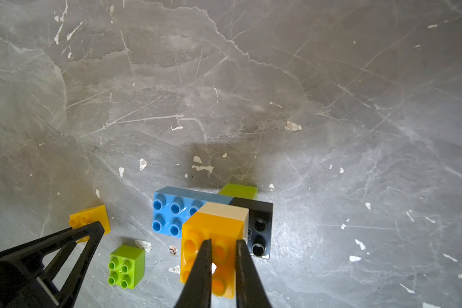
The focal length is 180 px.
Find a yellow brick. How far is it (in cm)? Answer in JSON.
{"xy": [206, 226], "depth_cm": 9.0}
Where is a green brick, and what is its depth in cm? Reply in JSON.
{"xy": [128, 257], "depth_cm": 18.8}
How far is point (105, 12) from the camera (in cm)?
19.0
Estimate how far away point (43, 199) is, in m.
0.218
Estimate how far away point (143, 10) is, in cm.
18.3
